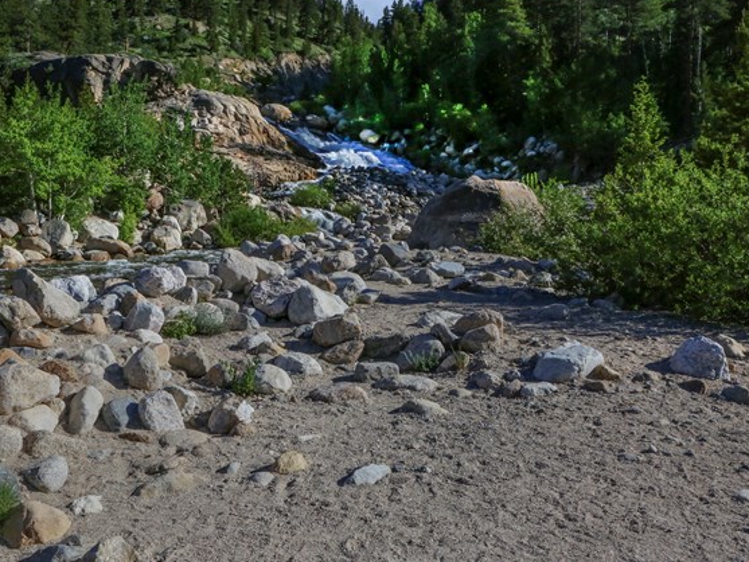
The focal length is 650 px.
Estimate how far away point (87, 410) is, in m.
4.957
